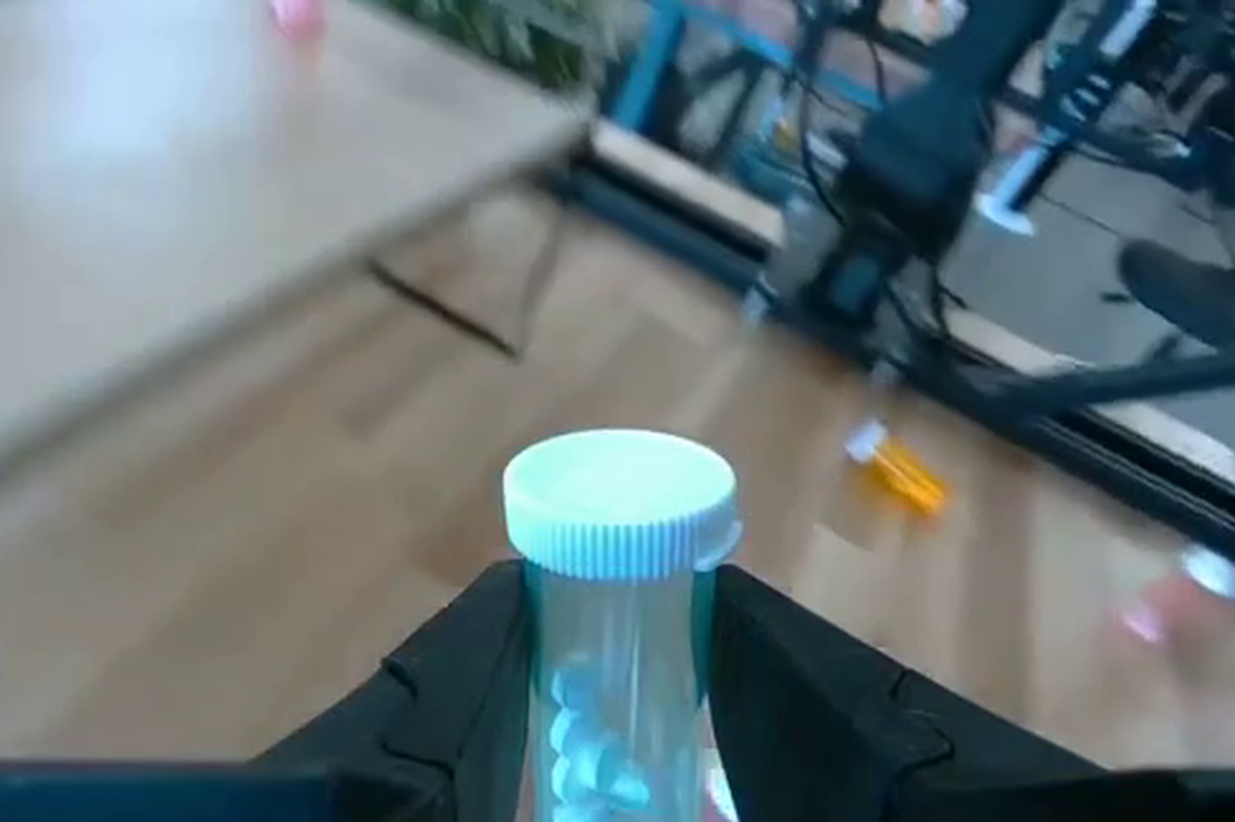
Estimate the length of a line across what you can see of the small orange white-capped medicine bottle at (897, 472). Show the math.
True size ≈ 7.3 cm
Endpoints: (856, 431), (937, 511)
Size in the image = sqrt((937 - 856)^2 + (511 - 431)^2) = 114 px
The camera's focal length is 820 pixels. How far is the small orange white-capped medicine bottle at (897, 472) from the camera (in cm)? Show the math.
Depth = focal length * true size / size in the image = 820 * 7.3 / 114 = 52.5 cm
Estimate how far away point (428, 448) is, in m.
0.419
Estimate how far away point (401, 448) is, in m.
0.413
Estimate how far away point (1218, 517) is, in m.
0.576
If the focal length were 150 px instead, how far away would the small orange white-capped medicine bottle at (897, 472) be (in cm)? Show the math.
Depth = focal length * true size / size in the image = 150 * 7.3 / 114 = 9.6 cm
